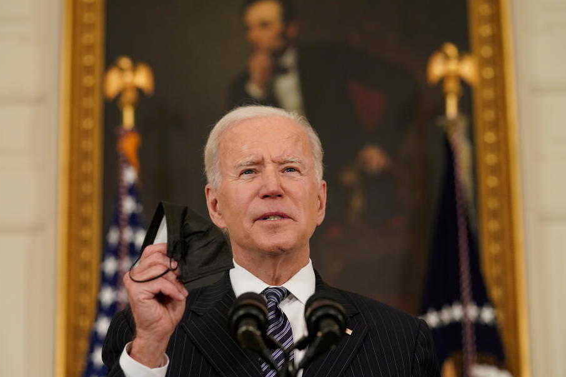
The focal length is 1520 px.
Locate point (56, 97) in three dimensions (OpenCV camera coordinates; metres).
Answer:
(-1.61, -0.65, 10.80)

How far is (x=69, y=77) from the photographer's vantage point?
10691 mm

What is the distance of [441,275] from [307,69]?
5.93 ft

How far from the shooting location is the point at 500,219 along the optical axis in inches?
407

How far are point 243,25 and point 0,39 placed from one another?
5.75 ft

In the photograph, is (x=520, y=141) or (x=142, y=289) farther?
(x=520, y=141)

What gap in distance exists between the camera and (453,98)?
10.4 meters

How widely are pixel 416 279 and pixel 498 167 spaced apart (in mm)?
964

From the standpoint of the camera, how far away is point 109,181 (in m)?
10.6

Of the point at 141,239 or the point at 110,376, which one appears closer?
the point at 110,376

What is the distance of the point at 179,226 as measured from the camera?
4.18 m

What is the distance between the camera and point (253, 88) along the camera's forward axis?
423 inches

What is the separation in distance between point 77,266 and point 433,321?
2.42 metres

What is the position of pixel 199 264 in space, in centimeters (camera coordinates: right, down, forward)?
(-22, 20, 407)

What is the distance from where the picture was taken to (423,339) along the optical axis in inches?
191

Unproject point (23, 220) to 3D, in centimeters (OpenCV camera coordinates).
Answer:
(-178, 22, 1040)

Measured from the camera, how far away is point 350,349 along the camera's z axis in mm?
4549

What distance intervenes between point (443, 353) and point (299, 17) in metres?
2.71

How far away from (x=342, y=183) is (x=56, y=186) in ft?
6.51

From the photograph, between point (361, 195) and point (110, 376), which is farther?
point (361, 195)

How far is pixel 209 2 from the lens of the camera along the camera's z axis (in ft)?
36.2
